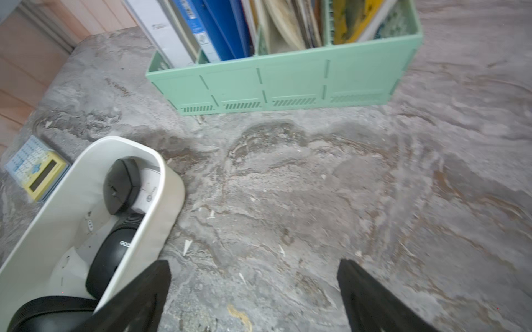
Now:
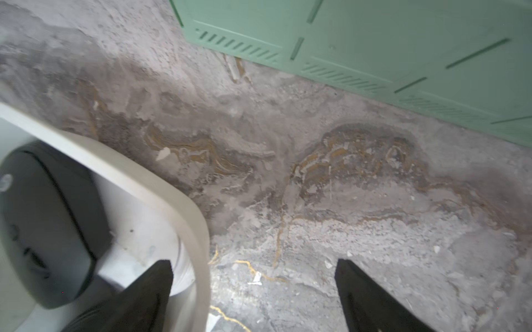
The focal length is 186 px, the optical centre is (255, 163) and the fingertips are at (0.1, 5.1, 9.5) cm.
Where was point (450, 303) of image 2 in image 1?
[345, 212]
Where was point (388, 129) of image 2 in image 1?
[276, 121]
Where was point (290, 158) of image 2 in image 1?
[226, 148]
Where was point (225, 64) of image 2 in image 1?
[196, 118]
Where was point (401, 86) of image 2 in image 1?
[263, 98]
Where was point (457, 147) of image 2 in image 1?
[320, 118]
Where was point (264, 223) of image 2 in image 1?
[214, 182]
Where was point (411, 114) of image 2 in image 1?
[288, 111]
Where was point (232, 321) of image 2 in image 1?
[198, 243]
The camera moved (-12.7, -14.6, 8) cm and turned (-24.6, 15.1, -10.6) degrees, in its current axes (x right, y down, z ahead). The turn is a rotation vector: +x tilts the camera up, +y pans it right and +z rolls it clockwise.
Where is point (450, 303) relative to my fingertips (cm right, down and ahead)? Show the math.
Same point in image 1: (345, 212)
Lens distortion: small
Corrected for the turn = (345, 212) rotated by (24.6, -15.1, 10.6) degrees = (286, 140)
Disparity in x = 286 - 450 = -164 px
Pixels from centre = 286 - 255 = 31 px
Depth = (focal length × move right - pixels from centre × move ahead) / disparity = (186 × (-12.7) - 31 × 8) / (-164) = (-2362.2 - 248) / (-164) = -2610.2 / (-164) = 15.9 cm
Right of the camera ≈ 16.7 cm
Down from the camera ≈ 11.2 cm
From the fingertips = (right, down, depth) - fingertips = (16.7, 11.2, 15.9) - (0.1, 5.1, 9.5) = (16.6, 6.1, 6.4) cm
Would closing now pinch that exact spot? no
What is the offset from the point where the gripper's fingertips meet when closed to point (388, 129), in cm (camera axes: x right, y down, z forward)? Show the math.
Same point in image 1: (276, 121)
Lens distortion: small
Corrected for the turn = (276, 121) rotated by (24.6, -15.1, 10.6) degrees = (243, 22)
Disparity in x = 243 - 388 = -145 px
Pixels from centre = 243 - 255 = -12 px
Depth = (focal length × move right - pixels from centre × move ahead) / disparity = (186 × (-12.7) - (-12) × 8) / (-145) = (-2362.2 - (-96)) / (-145) = -2266.2 / (-145) = 15.6 cm
Right of the camera ≈ 11.2 cm
Down from the camera ≈ -2.7 cm
From the fingertips = (right, down, depth) - fingertips = (11.2, -2.7, 15.6) - (0.1, 5.1, 9.5) = (11.1, -7.8, 6.1) cm
Would closing now pinch that exact spot? no
